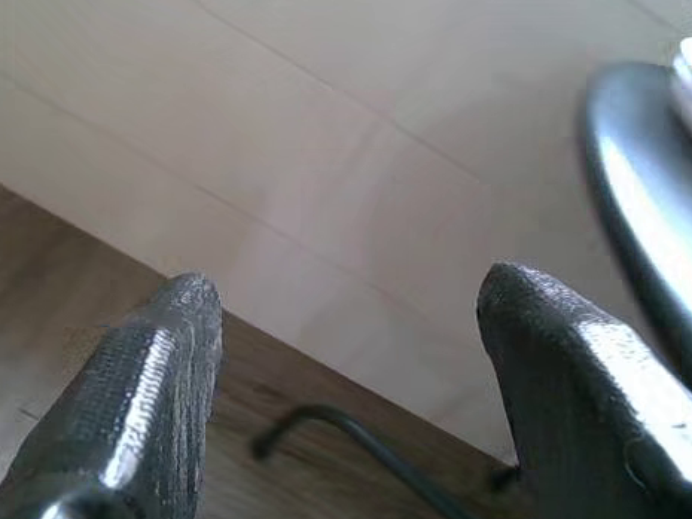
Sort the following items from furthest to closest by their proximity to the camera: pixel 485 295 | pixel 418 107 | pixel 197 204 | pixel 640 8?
pixel 197 204 → pixel 418 107 → pixel 640 8 → pixel 485 295

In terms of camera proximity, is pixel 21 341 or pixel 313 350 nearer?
pixel 21 341

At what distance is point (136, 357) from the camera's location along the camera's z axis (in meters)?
0.07

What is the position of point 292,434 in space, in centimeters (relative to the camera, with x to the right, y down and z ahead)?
(-8.1, 26.3, 90.5)

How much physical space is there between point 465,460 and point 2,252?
2.658ft

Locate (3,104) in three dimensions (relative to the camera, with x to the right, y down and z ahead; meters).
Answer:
(-0.484, -0.219, 0.813)

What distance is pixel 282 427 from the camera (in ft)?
2.67

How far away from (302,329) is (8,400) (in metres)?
0.44

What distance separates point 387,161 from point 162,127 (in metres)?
0.30

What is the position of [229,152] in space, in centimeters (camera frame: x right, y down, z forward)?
(-15.5, -14.3, 79.2)

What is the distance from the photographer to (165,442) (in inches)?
2.61

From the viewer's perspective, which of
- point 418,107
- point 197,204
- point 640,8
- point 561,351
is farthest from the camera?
point 197,204

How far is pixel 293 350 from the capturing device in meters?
1.00

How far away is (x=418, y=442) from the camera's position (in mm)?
1018

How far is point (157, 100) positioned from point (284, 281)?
1.062 ft

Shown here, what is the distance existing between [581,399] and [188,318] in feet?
0.16

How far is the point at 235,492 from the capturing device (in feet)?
2.68

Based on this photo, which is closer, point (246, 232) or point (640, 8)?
point (640, 8)

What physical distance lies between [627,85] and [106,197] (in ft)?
2.36

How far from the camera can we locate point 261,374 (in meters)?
0.94

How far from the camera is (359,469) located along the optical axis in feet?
3.04

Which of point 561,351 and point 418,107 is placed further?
point 418,107

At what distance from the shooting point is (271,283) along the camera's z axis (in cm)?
92.3
